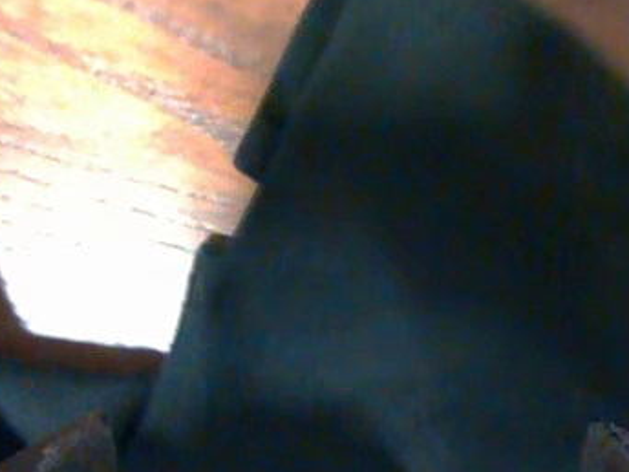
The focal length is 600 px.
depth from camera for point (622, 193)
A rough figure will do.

13 cm.

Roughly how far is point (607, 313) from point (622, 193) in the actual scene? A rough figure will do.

3 cm.

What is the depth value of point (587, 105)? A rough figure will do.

13 cm.

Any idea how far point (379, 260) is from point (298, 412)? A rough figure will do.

4 cm.

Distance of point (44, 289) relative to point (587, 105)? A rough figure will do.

13 cm.

